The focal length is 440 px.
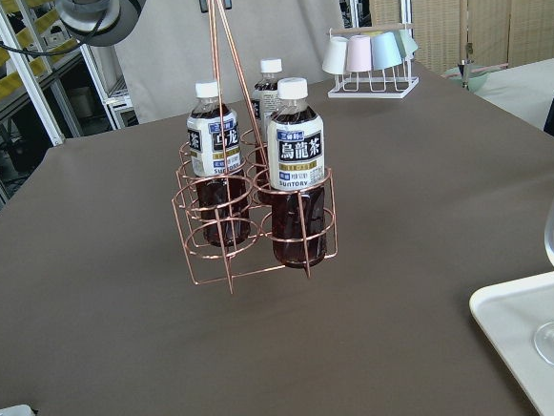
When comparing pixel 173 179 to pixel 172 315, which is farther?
pixel 173 179

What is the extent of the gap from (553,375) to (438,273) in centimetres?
18.3

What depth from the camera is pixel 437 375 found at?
1.529ft

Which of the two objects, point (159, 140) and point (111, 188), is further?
point (159, 140)

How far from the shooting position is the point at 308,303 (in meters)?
0.593

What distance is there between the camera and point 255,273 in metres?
0.667

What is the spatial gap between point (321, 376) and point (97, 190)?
0.778 m

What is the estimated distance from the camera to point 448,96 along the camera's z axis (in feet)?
3.628

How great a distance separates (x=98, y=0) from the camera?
1.758ft

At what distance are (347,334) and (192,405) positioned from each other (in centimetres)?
19.7

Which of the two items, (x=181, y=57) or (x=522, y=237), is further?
(x=181, y=57)

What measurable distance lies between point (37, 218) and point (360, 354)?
2.680ft

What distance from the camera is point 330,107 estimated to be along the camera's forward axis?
1.220 metres

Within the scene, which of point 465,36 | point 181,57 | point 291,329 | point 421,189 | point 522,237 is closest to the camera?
point 291,329

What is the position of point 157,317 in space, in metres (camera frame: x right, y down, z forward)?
(-0.170, 0.156, 0.632)

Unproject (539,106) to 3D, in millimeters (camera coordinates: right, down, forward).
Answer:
(711, -276, 1187)

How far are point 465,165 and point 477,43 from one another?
1.314 m

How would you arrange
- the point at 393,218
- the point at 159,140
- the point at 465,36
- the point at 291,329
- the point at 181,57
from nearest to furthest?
the point at 291,329
the point at 393,218
the point at 159,140
the point at 465,36
the point at 181,57

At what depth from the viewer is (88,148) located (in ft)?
4.411

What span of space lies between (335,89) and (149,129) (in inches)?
23.27

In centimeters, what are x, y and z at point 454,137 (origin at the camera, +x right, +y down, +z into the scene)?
(36.9, -14.6, 91.4)

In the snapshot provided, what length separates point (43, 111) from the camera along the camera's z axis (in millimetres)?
1350

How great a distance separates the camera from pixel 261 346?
54.8 centimetres
